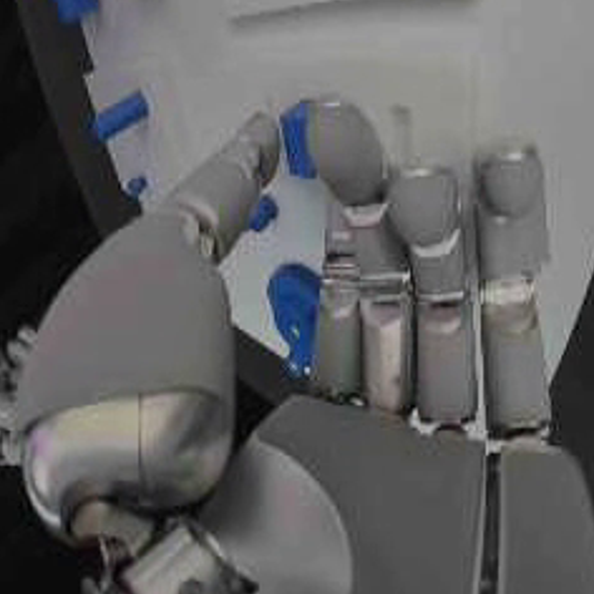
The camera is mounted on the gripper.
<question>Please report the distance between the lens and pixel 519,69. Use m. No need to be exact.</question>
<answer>0.08 m</answer>
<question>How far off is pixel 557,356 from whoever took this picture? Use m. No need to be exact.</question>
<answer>0.13 m</answer>
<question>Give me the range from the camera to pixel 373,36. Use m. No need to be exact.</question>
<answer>0.10 m</answer>
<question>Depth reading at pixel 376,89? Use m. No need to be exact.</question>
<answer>0.11 m</answer>
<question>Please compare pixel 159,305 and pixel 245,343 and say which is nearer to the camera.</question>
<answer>pixel 159,305</answer>
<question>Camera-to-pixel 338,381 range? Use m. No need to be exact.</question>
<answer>0.11 m</answer>
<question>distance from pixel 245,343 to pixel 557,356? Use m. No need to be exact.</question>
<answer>0.28 m</answer>
